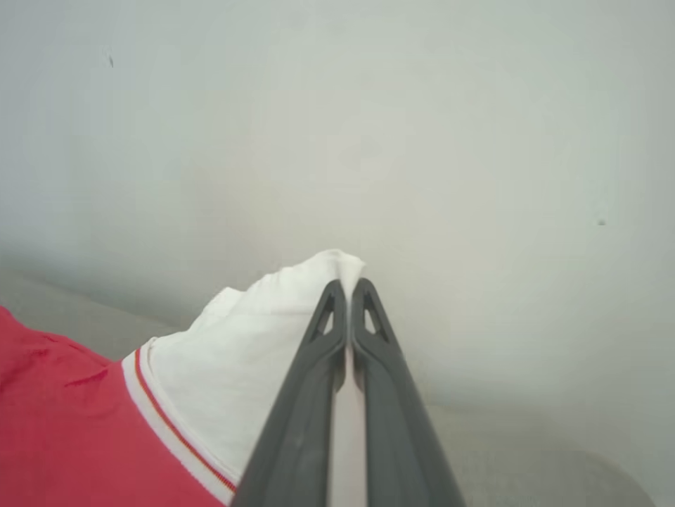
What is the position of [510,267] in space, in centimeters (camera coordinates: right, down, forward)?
(21.2, 1.7, 41.2)

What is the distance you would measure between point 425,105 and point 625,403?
0.528m

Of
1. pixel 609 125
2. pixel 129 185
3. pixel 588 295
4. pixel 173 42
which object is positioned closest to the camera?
pixel 609 125

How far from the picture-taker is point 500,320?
0.452 m

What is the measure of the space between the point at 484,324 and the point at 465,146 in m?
0.244

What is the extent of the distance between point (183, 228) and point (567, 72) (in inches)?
18.76

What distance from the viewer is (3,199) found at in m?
0.517

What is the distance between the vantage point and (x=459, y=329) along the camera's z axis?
473 millimetres

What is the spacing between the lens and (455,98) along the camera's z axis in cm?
33.5

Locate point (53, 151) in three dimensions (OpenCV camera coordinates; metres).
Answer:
(-0.368, -0.133, 0.457)

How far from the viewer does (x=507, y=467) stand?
0.364 m

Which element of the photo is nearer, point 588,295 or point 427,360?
point 588,295

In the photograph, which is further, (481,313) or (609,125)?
(481,313)

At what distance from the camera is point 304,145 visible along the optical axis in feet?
1.274

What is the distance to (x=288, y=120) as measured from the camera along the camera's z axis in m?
0.378

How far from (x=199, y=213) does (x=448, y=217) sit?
315 millimetres

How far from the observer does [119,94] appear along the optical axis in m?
0.402

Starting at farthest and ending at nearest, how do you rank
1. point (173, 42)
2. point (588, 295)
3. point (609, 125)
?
point (588, 295), point (173, 42), point (609, 125)

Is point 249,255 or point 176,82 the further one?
point 249,255

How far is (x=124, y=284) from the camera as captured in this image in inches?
21.71

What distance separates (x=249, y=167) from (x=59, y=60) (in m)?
0.245

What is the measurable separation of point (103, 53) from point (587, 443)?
0.867 metres

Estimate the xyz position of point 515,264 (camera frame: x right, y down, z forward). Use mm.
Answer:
(217, 13, 409)
